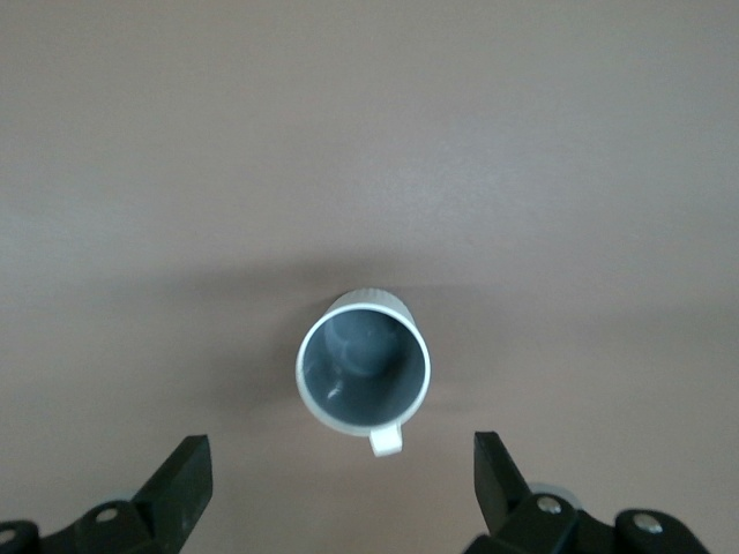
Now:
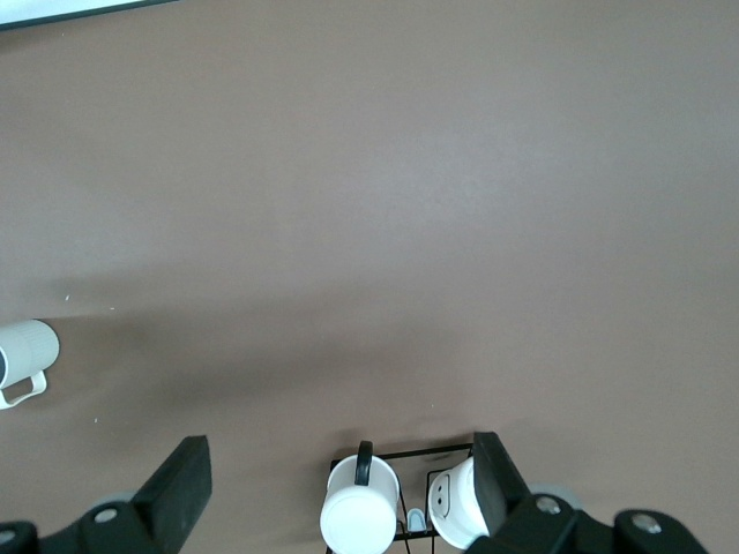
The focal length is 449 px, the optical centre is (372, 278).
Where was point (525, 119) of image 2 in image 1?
[624, 111]
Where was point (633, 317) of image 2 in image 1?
out of view
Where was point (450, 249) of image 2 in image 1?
[478, 325]
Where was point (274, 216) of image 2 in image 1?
[185, 250]
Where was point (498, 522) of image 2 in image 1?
on the gripper
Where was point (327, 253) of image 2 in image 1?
[271, 317]
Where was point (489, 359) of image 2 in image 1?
hidden
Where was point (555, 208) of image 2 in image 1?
[662, 266]
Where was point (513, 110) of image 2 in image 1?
[603, 94]
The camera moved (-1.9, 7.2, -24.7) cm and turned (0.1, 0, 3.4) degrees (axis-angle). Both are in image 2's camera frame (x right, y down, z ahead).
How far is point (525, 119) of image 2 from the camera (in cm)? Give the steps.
Match in image 1: (624, 111)
Lens distortion: small
Corrected for the turn = (624, 111) rotated by (-0.1, 0, -3.4) degrees = (614, 97)
Disparity in x = 614 - 525 = 89 px
Pixels from centre = 614 - 372 = 242 px
Depth = (focal length · move right - pixels from centre · move ahead) / disparity = (449 · (-1.9) - 242 · (-24.7)) / 89 = (-853.1 - (-5977.4)) / 89 = 5124.3 / 89 = 57.6 cm
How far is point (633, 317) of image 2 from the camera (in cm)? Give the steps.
Match in image 1: out of view, so can't triangulate
Estimated depth ≈ 60.8 cm
